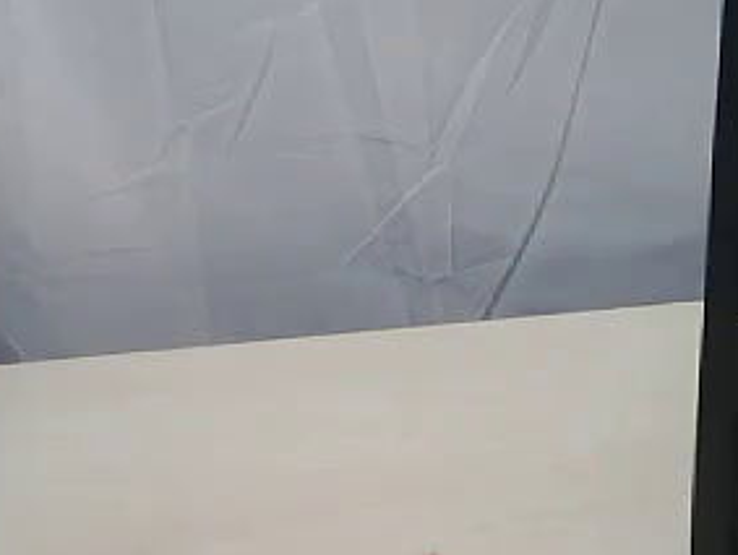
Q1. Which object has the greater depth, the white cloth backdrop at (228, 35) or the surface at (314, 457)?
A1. the white cloth backdrop at (228, 35)

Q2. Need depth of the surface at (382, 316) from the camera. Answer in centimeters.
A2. ~79.7 cm

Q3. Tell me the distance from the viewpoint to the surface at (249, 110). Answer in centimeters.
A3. ~73.6 cm

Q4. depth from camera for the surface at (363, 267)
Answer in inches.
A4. ~30.7 in

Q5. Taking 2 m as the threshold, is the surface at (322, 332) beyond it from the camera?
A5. no

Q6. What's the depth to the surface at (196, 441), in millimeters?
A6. ~618 mm

